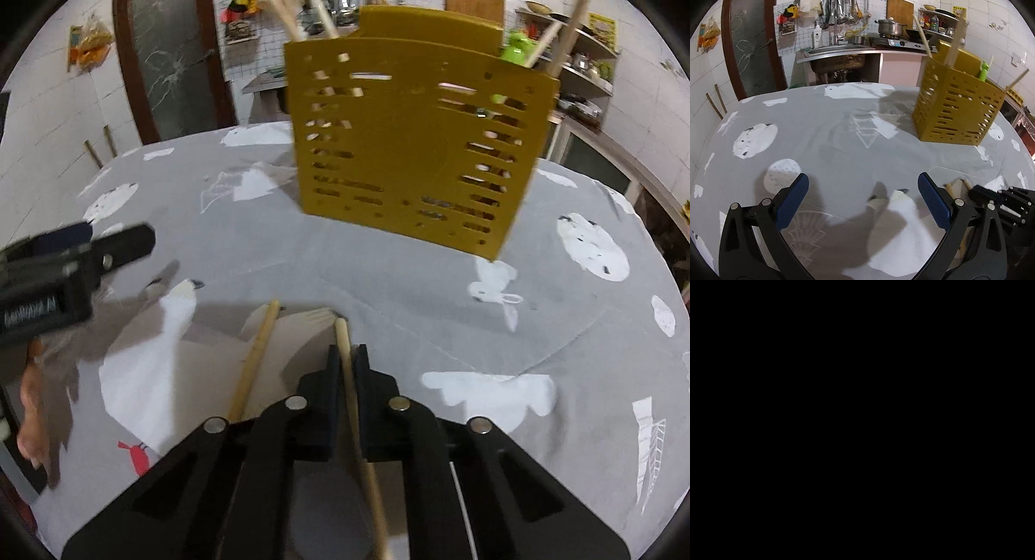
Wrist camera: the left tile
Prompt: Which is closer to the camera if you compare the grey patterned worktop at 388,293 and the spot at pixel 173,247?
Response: grey patterned worktop at 388,293

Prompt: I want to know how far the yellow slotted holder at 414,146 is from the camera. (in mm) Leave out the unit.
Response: 131

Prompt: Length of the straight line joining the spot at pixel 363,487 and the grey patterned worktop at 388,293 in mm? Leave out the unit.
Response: 102

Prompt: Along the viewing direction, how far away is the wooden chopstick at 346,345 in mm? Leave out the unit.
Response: 126

